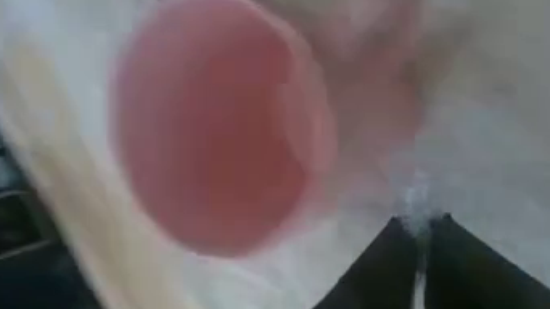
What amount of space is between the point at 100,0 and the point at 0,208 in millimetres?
152

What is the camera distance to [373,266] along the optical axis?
78 millimetres

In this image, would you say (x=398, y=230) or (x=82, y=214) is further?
(x=82, y=214)

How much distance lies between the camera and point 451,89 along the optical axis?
0.22 m

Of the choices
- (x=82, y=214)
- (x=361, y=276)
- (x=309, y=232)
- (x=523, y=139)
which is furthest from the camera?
(x=82, y=214)

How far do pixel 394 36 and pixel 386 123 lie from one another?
0.04 m

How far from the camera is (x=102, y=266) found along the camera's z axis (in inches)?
14.84

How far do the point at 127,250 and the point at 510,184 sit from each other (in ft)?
0.82

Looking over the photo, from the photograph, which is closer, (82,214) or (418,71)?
(418,71)

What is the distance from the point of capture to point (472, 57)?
0.709 ft

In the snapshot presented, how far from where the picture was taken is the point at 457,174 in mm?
227

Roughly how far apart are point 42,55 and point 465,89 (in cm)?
29.2

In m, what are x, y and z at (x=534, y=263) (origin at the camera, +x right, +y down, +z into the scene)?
(0.113, 0.048, 0.212)

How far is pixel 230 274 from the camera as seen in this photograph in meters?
0.31

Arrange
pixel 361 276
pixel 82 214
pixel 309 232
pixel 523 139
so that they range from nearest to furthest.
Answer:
pixel 361 276, pixel 523 139, pixel 309 232, pixel 82 214

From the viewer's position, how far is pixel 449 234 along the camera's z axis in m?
0.09

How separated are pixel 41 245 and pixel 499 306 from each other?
0.36 m

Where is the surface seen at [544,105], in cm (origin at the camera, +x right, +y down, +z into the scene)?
(11.2, -2.0, 20.1)

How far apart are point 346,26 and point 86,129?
0.660 feet

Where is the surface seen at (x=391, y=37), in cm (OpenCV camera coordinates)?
(5.4, -5.4, 23.6)

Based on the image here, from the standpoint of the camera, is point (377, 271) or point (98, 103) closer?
point (377, 271)

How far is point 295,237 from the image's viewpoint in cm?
28.3

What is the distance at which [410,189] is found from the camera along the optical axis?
0.24 metres
